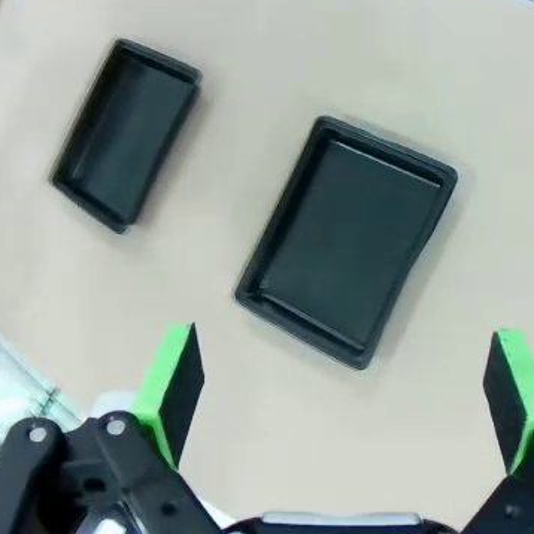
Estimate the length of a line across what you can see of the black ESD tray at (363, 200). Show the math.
Real span ≈ 19.0 cm
Opposite edges: (298, 337), (390, 142)
Apparent span = √((390 − 298)² + (337 − 142)²) = 216 px
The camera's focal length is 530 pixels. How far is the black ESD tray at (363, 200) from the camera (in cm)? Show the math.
Distance from the camera = focal length × real span / apparent span = 530 × 19.0 / 216 = 46.6 cm
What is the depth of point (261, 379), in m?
0.49
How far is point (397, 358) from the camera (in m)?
0.46
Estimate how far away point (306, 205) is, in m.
0.51
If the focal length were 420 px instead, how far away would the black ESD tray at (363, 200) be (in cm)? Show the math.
Distance from the camera = focal length × real span / apparent span = 420 × 19.0 / 216 = 36.9 cm
